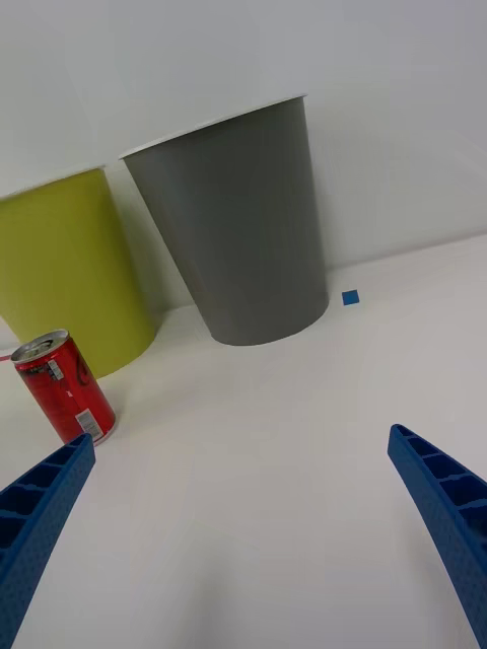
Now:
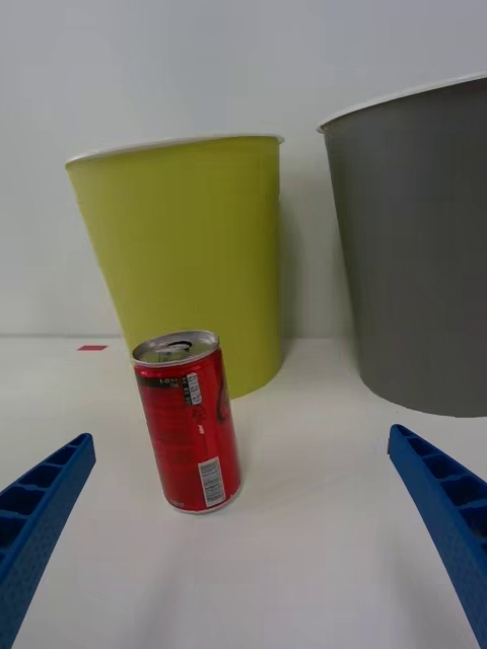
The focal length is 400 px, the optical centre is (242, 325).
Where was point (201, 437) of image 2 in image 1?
[71, 399]
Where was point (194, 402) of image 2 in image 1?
[58, 377]
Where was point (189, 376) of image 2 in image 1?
[49, 362]
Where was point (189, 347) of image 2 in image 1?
[50, 343]
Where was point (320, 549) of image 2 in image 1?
[159, 446]
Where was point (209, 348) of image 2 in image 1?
[63, 340]
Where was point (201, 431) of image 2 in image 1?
[70, 395]
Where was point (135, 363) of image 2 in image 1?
[14, 363]
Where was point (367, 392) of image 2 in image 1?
[212, 341]
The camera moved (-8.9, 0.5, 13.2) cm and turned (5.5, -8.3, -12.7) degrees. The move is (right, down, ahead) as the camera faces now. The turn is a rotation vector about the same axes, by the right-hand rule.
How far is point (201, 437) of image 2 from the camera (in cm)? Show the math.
Same point in image 1: (71, 399)
Lens distortion: small
With the camera's turn undone = (71, 399) rotated by (-5.5, 8.3, 12.7) degrees = (118, 402)
Parallax in x = 118 - 201 = -83 px
Pixels from centre = 118 - 242 = -124 px
Depth = (focal length × move right - pixels from centre × move ahead) / parallax = (400 × (-8.9) - (-124) × 13.2) / (-83) = (-3560 - (-1636.8)) / (-83) = -1923.2 / (-83) = 23.2 cm
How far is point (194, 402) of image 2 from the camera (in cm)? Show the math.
Same point in image 1: (58, 377)
Lens distortion: small
With the camera's turn undone = (58, 377) rotated by (-5.5, 8.3, 12.7) degrees = (112, 378)
Parallax in x = 112 - 194 = -82 px
Pixels from centre = 112 - 242 = -130 px
Depth = (focal length × move right - pixels from centre × move ahead) / parallax = (400 × (-8.9) - (-130) × 13.2) / (-82) = (-3560 - (-1716)) / (-82) = -1844 / (-82) = 22.5 cm
